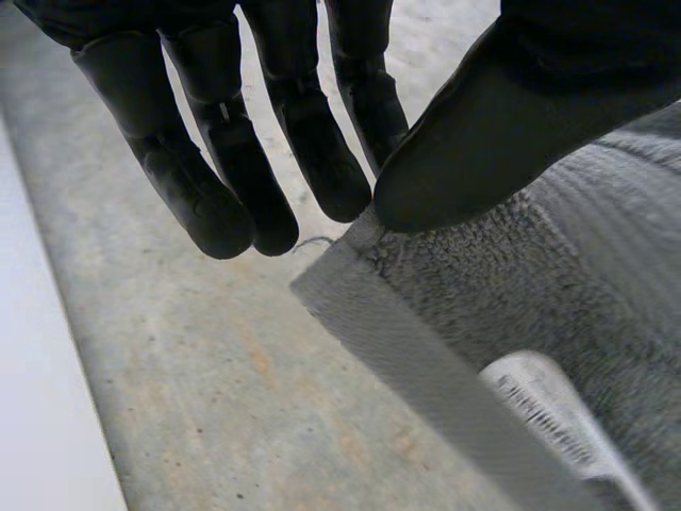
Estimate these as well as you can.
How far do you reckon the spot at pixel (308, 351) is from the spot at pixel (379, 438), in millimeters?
Around 137 mm

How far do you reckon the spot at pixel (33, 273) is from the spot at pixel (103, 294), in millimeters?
Around 120 mm

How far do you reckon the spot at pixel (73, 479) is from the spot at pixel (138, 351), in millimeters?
Around 166 mm

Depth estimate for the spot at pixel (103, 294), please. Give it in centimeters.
Around 64 cm

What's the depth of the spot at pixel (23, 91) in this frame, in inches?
Around 36 in

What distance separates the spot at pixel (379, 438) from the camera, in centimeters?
Around 48 cm

